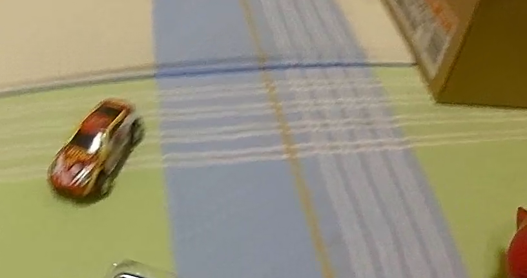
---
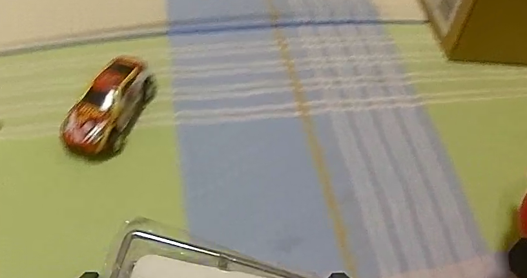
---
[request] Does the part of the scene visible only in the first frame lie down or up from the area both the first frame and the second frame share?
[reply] up
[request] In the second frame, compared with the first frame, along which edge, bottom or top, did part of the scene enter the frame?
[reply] bottom
